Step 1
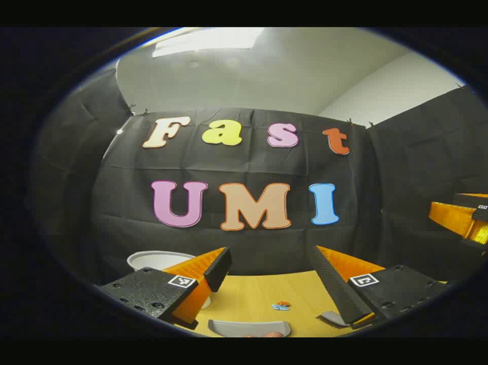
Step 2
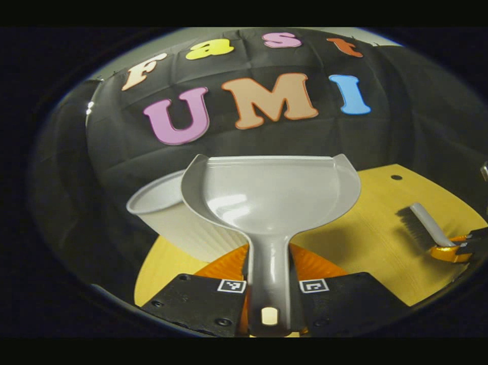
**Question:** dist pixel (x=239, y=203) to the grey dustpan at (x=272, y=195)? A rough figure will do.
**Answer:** ~4 cm

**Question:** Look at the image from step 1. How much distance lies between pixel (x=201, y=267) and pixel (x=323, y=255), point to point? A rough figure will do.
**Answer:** ~9 cm

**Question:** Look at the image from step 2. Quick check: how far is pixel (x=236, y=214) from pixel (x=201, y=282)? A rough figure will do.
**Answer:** ~10 cm

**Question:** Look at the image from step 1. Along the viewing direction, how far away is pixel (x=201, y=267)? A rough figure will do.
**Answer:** ~10 cm

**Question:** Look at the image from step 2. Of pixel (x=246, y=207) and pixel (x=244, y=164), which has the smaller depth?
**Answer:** pixel (x=246, y=207)

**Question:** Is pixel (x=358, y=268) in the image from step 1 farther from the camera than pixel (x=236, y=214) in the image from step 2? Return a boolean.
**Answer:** false

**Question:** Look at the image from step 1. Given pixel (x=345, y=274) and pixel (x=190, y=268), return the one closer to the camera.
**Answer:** pixel (x=345, y=274)

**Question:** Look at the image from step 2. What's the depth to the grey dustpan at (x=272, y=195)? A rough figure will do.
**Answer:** ~17 cm

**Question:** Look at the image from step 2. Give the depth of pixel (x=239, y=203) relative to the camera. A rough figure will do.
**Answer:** ~18 cm

